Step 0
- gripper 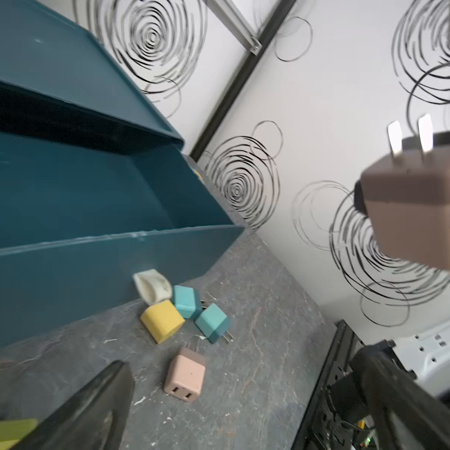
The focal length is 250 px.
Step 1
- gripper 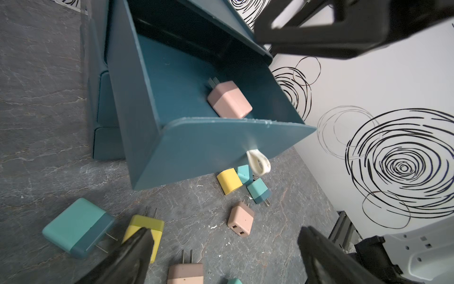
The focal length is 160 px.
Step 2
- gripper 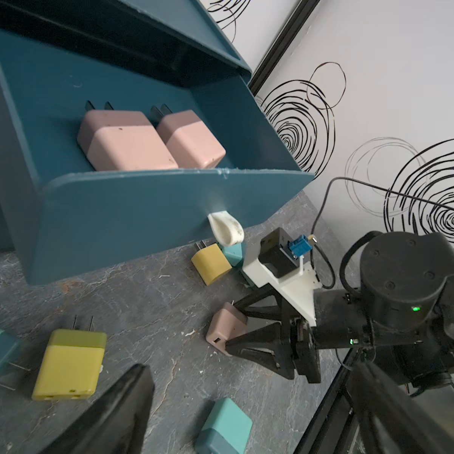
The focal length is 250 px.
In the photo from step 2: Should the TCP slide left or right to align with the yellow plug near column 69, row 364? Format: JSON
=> {"result": "left"}
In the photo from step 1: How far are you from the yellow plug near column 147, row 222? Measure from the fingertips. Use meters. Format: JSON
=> {"result_m": 0.154}
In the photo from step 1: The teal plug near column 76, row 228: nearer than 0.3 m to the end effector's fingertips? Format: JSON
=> {"result": true}
